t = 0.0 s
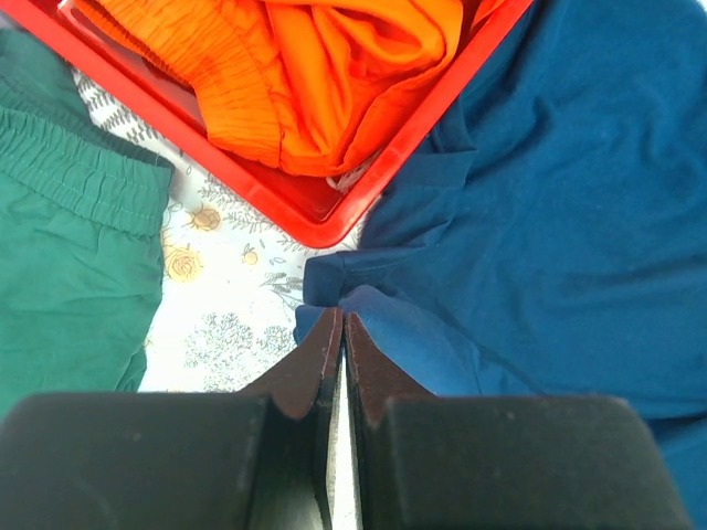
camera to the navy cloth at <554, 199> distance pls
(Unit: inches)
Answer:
about 12.9 inches
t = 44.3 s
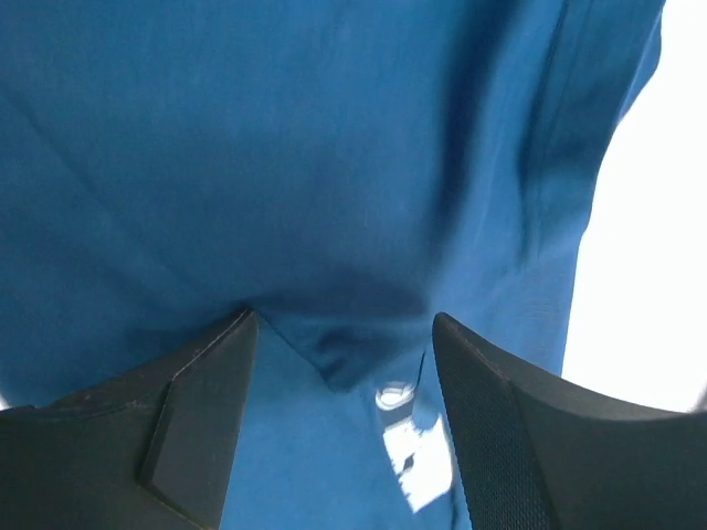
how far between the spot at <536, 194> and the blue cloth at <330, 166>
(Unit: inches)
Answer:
about 3.5 inches
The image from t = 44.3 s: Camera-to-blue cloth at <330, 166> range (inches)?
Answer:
about 5.1 inches
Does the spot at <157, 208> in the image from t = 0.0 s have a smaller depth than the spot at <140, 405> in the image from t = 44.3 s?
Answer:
no
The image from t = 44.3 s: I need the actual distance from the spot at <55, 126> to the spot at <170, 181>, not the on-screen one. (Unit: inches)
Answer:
about 1.1 inches
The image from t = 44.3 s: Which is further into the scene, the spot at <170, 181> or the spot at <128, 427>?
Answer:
the spot at <170, 181>
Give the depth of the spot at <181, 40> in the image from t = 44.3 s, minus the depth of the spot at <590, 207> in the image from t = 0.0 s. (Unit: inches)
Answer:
-8.9 inches
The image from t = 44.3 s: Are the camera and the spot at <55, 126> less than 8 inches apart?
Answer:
yes
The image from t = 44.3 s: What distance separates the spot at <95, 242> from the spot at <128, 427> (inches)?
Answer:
about 2.7 inches
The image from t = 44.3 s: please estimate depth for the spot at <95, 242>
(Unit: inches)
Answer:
about 4.5 inches
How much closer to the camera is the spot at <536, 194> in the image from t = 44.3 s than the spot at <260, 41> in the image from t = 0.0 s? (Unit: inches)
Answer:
4.1 inches
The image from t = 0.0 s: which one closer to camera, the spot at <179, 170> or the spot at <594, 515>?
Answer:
the spot at <594, 515>
